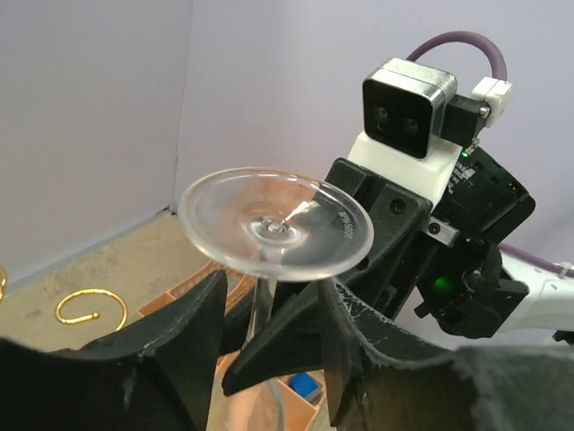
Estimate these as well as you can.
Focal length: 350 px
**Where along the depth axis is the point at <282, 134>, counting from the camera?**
76.7cm.

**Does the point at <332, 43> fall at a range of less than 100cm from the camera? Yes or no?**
Yes.

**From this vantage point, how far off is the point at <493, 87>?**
17.0cm.

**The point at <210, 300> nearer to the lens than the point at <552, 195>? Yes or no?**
Yes.

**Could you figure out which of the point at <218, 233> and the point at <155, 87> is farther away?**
The point at <155, 87>.

